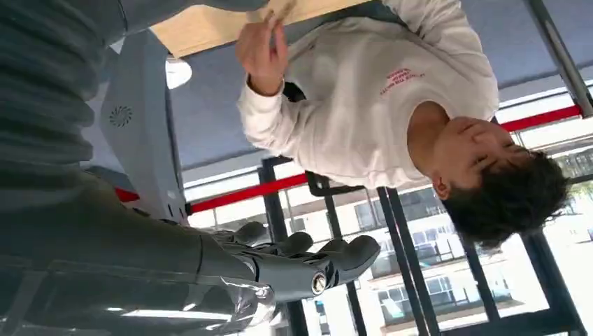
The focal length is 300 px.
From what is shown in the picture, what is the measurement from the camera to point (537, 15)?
4.620 ft

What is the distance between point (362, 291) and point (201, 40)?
2.990m

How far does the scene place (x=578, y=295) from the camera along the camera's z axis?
9.214 feet

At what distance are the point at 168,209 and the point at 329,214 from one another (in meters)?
2.338

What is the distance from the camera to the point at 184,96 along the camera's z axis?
2.083m

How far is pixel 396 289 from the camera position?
3.012 m

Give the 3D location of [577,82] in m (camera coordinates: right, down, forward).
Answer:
(1.275, -0.396, 1.359)

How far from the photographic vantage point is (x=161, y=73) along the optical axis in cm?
143.9

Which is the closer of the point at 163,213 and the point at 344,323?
the point at 163,213

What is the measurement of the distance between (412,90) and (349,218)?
2.677m

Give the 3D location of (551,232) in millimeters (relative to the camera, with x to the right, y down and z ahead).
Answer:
(2525, 620, 2968)

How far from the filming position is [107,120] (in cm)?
120.6

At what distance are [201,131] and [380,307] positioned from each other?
7.926ft

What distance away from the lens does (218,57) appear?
1.771 m

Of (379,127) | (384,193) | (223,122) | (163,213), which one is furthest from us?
(384,193)

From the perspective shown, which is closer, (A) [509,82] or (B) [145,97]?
(B) [145,97]

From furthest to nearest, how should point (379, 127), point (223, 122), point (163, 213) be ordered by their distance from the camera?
1. point (223, 122)
2. point (163, 213)
3. point (379, 127)

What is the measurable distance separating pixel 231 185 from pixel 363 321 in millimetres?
2066

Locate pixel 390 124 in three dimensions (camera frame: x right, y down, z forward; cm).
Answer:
(23.2, -11.4, 75.0)

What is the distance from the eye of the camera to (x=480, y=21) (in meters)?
2.052

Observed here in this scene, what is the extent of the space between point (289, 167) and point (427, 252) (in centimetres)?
175.9

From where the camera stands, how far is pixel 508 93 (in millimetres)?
3170

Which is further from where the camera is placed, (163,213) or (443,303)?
(443,303)
